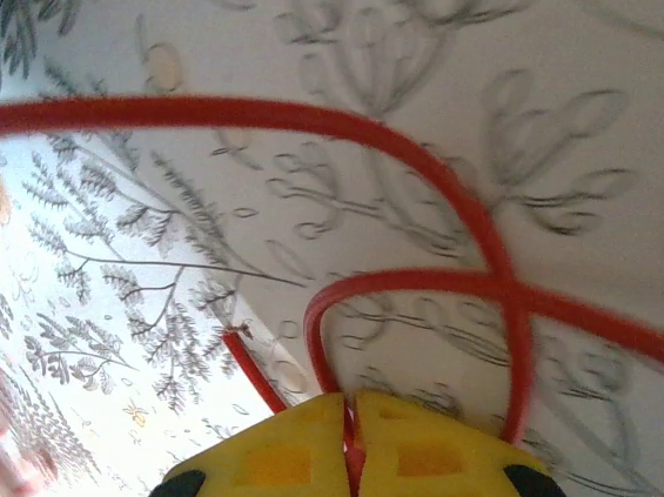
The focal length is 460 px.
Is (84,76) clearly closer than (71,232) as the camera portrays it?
Yes

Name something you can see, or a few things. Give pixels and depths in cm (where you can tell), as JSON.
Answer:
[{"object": "red cable", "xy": [426, 165]}, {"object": "floral tabletop", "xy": [145, 348], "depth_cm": 14.3}]

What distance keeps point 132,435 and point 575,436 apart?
0.17 meters

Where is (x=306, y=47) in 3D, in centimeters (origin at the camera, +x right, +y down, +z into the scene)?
(-0.4, -3.0, 6.8)

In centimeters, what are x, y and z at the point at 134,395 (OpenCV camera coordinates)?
(-6.9, 5.2, 16.3)

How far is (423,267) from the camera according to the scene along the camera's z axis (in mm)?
72

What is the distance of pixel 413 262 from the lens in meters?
0.07

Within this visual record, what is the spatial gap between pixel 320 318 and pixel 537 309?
4.2 cm

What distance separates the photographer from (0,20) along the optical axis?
0.382 ft

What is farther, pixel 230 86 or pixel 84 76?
pixel 84 76

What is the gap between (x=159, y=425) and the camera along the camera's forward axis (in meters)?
0.16

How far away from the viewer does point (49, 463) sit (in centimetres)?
29.0

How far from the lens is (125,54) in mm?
94

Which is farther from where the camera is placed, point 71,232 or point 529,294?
point 71,232

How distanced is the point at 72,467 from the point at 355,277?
0.26 metres

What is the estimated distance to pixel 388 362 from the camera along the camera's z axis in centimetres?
8.5

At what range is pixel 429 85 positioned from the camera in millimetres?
60

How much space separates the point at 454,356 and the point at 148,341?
100 millimetres
